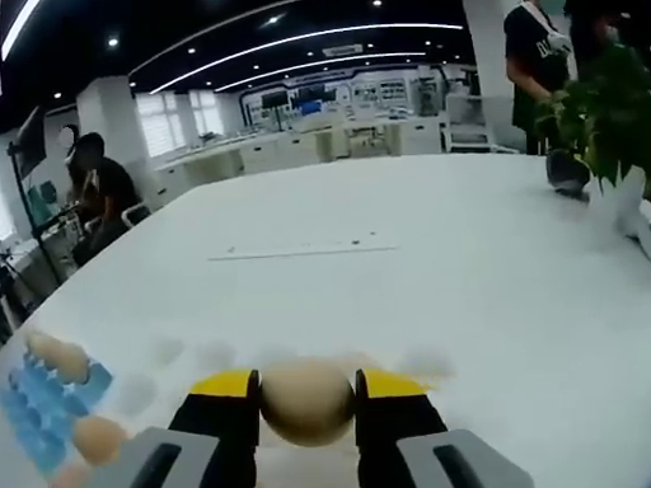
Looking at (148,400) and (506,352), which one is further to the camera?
(506,352)

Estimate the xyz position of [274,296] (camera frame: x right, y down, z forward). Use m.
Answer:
(-0.058, 0.060, 0.298)

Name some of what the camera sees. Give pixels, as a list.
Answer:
- blue moulded egg tray [45,404]

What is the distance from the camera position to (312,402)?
8.8 centimetres

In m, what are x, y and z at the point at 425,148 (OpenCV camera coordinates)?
(0.948, -0.898, 2.292)

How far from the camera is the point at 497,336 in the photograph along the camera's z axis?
19.2 centimetres

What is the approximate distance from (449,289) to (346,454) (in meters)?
0.200

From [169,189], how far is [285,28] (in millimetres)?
3509

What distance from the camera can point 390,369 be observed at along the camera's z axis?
190 mm

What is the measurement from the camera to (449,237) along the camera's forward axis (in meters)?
0.353

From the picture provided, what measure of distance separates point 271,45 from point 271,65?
3.696 ft

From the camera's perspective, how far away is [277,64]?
504.8 cm

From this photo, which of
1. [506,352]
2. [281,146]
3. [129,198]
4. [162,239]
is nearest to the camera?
[506,352]

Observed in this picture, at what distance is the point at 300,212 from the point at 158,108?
6.171 metres

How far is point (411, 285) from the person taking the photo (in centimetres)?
27.9

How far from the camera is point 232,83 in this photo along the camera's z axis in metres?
5.228

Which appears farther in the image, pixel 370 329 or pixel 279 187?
pixel 279 187

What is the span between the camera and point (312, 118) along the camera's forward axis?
2459 millimetres
